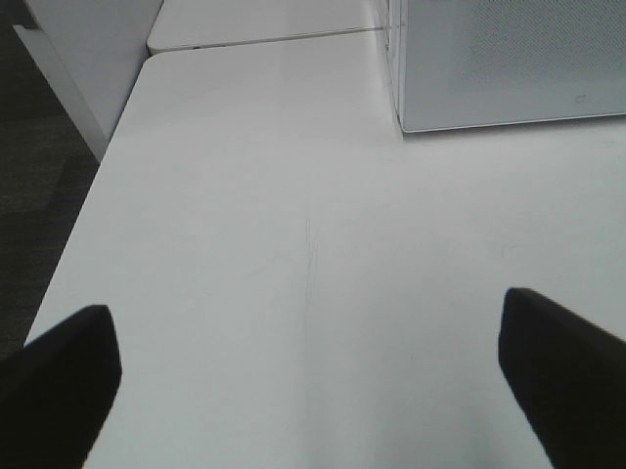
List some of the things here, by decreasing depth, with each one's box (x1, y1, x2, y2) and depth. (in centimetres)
- white panel: [18, 0, 162, 149], 58.9 cm
- white panel: [30, 32, 626, 469], 44.1 cm

